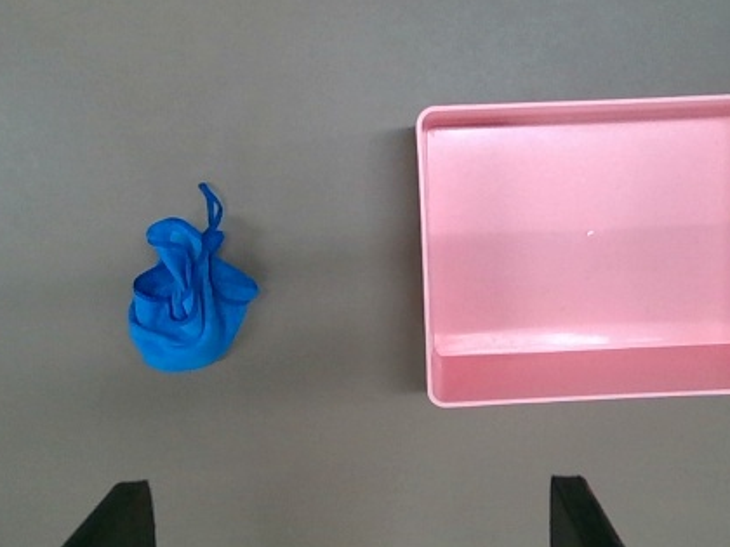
Q1. What depth would a depth sensor at the camera report for the spot at x=619, y=332?
A1. Roughly 62.3 cm from the viewpoint.

Q2. Guess how far the spot at x=418, y=523 is from the lens.
A2. Somewhere near 67.0 cm.

Q3. Say how far the spot at x=532, y=217 is from the spot at x=619, y=332.
A3. Estimated: 13.8 cm.

Q4. Please estimate how far the spot at x=418, y=523 lies from the spot at x=704, y=275.
A4. ~36.4 cm

Q5. If I'm looking through this camera, how far away is the spot at x=532, y=217?
A5. Roughly 60.6 cm from the viewpoint.

Q6. So how far away from us is the spot at x=510, y=290 in this picture?
A6. Looks like 62.1 cm.

Q7. What's the range from the camera to the spot at x=306, y=18?
A7. 58.1 cm, roughly.

